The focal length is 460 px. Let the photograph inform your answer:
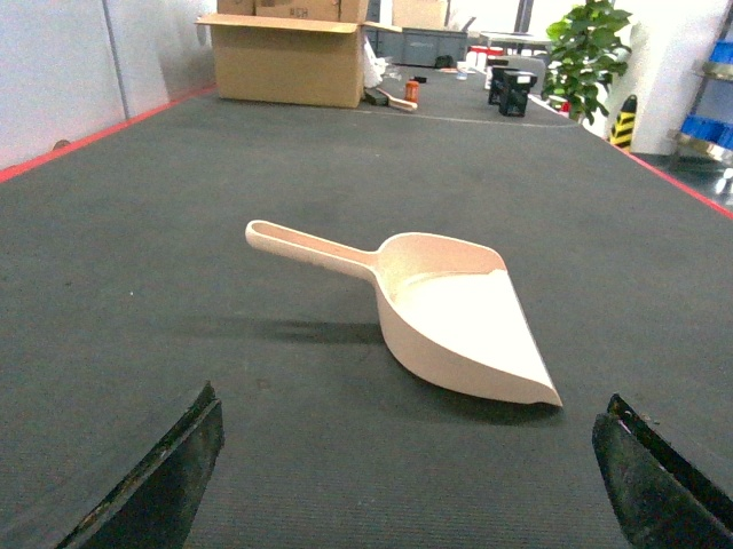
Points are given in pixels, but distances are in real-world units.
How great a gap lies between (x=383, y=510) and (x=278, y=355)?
175 millimetres

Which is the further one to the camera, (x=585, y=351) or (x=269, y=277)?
(x=269, y=277)

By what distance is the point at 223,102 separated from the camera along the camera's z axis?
146.7cm

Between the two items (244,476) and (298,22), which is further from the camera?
(298,22)

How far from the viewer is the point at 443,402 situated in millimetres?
384

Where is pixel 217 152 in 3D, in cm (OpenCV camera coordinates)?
(-34.4, -27.9, 97.7)

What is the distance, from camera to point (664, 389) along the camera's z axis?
41.6 centimetres

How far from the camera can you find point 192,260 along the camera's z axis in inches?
22.13

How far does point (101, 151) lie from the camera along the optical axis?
93.6cm

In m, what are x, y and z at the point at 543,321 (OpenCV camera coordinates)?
(0.179, 0.043, 0.497)

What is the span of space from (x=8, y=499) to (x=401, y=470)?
255 millimetres

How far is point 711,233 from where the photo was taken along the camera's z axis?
762 mm

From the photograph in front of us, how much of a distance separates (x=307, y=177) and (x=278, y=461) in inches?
25.26

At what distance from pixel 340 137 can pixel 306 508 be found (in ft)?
3.31

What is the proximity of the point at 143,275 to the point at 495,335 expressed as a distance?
0.40m

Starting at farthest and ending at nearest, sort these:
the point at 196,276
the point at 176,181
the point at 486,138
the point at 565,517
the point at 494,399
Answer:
the point at 486,138
the point at 176,181
the point at 196,276
the point at 494,399
the point at 565,517

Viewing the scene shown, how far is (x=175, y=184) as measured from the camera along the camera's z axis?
0.79 meters

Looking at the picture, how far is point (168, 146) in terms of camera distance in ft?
3.26

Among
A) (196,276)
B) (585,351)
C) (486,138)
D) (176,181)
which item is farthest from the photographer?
(486,138)

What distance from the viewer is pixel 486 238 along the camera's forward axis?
688 mm

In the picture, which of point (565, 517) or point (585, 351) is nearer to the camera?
point (565, 517)

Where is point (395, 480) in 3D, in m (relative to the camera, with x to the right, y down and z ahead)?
(0.012, 0.139, 0.318)

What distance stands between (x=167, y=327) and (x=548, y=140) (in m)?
1.19
